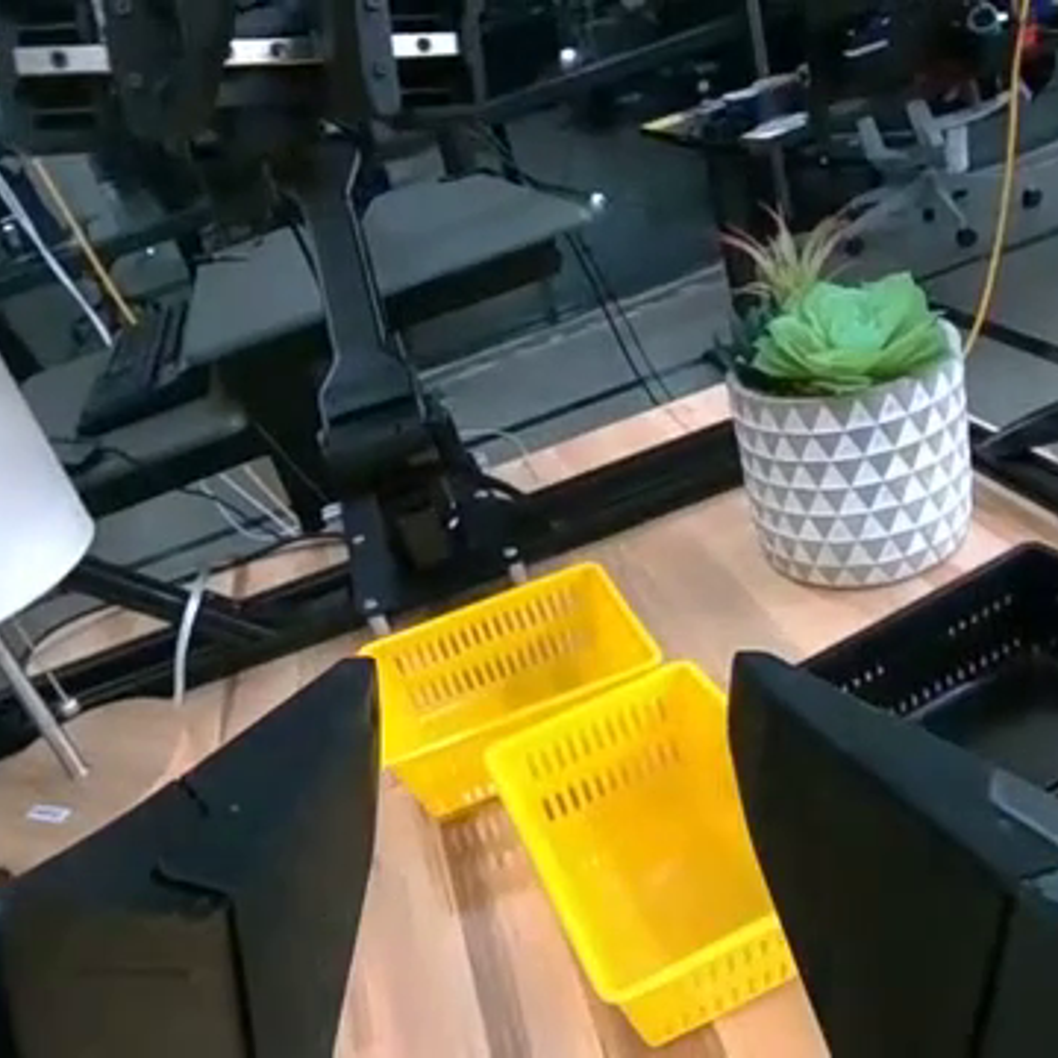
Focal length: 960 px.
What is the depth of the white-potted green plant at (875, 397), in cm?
51.6
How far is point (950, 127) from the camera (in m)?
3.456
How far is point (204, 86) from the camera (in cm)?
34.2
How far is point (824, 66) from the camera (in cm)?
222.1
